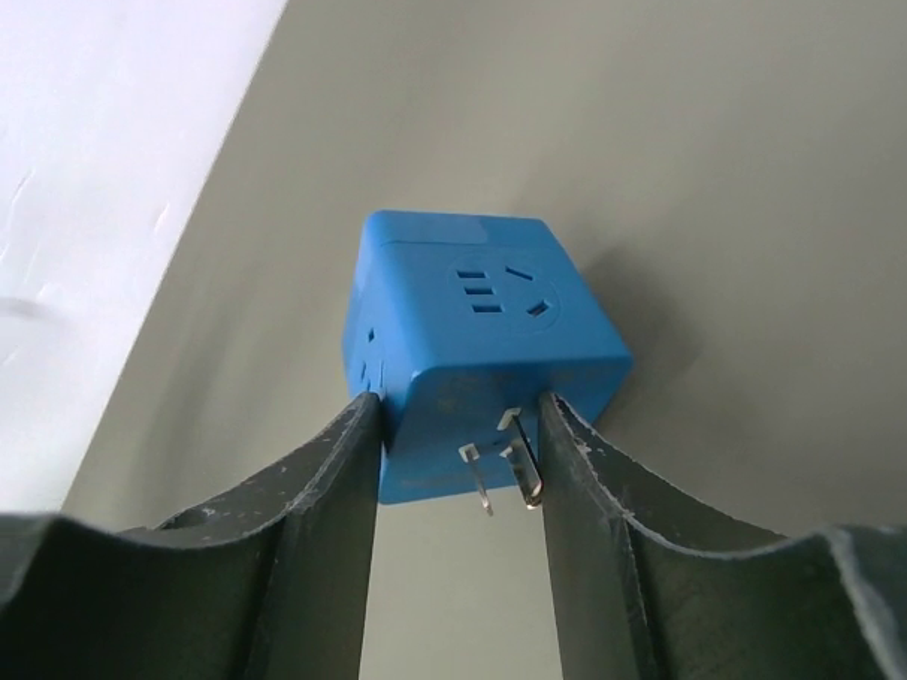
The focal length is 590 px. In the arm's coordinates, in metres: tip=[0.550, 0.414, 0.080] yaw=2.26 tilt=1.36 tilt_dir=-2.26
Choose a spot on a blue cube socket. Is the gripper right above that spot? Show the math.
Blue cube socket: pixel (472, 320)
Going straight down, the gripper lands at: (463, 405)
Offset right in the picture ≈ 0.015 m
Offset up in the picture ≈ 0.015 m
Picture right, in the arm's axes = (cos(yaw), sin(yaw)) = (cos(2.26), sin(2.26)) = (-0.636, 0.772)
Picture up, in the arm's axes = (-sin(yaw), cos(yaw)) = (-0.772, -0.636)
Move = offset right × picture right + offset up × picture up = 0.015 × (-0.636, 0.772) + 0.015 × (-0.772, -0.636) = (-0.021, 0.002) m
Goal = tip + move = (0.550, 0.414) + (-0.021, 0.002) = (0.529, 0.416) m
Distance to move = √((-0.021)² + 0.002²) = 0.021 m
Lined up (within 0.02 m)? 0.021 ≥ 0.02, so no
